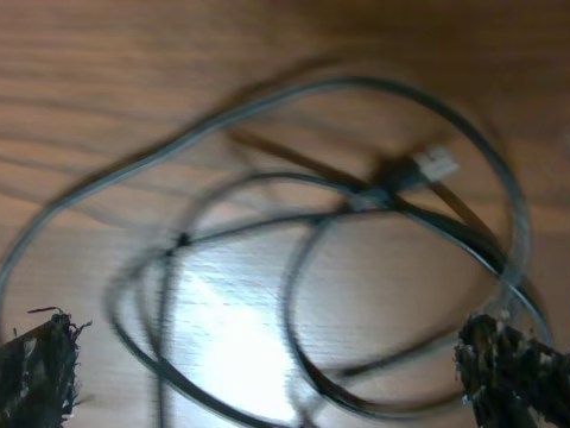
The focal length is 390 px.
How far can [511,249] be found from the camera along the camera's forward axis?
18.4 centimetres

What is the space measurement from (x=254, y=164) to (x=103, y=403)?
0.162m

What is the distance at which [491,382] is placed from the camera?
78 mm

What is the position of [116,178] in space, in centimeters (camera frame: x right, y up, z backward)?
(-8.1, 1.7, -18.0)

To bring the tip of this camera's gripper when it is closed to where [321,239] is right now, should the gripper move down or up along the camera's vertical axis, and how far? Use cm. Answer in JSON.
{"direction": "up", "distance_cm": 2.2}

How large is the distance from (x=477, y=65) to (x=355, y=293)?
113 mm

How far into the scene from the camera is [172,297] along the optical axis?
19.5cm

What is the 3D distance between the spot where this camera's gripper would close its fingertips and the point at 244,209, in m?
0.096

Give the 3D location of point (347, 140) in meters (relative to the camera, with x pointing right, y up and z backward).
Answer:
(0.027, 0.033, -0.174)

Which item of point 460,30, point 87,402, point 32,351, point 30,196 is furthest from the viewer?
point 87,402

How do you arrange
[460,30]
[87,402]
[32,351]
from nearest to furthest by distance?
[32,351] → [460,30] → [87,402]

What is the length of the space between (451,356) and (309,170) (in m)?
0.117

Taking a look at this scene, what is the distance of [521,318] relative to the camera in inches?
7.55

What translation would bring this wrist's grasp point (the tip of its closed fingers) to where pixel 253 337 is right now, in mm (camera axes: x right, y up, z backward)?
(-10, -29, -104)

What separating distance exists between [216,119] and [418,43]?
3.60 inches

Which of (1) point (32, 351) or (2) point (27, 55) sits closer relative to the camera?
(1) point (32, 351)

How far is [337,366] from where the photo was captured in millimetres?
201

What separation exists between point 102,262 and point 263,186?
9.2cm

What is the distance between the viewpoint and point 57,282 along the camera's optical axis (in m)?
0.195

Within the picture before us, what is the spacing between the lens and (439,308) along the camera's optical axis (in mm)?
192

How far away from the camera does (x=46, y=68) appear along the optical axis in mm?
169

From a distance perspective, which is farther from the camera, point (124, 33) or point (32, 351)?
point (124, 33)

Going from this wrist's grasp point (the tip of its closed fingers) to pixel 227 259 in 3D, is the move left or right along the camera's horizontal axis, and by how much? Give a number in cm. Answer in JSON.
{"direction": "left", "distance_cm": 2.2}

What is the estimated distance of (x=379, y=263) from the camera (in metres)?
0.187

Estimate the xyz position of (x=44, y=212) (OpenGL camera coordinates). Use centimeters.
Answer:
(-12.1, 0.1, -18.5)

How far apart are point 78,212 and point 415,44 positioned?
17.3cm
